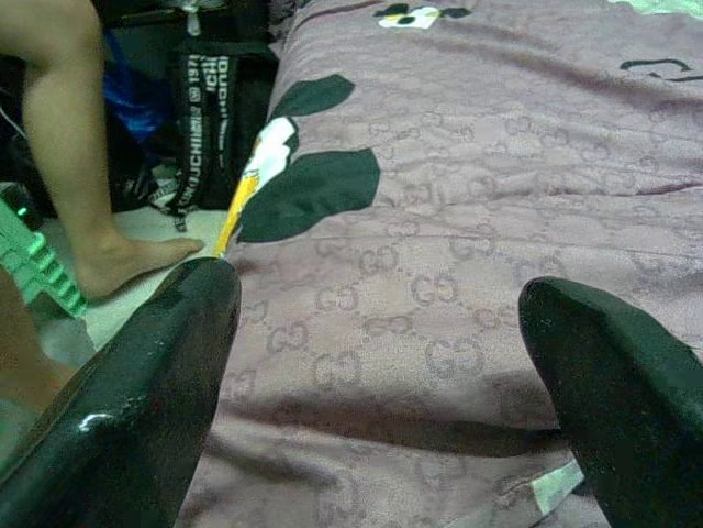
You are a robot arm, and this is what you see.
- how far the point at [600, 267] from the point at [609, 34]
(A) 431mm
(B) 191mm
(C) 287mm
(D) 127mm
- (A) 431mm
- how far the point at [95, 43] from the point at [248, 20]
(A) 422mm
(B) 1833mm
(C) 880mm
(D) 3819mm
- (A) 422mm
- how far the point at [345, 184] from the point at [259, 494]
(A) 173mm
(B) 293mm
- (A) 173mm
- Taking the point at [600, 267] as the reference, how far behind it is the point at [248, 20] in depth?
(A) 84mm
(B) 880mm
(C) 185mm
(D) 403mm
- (B) 880mm
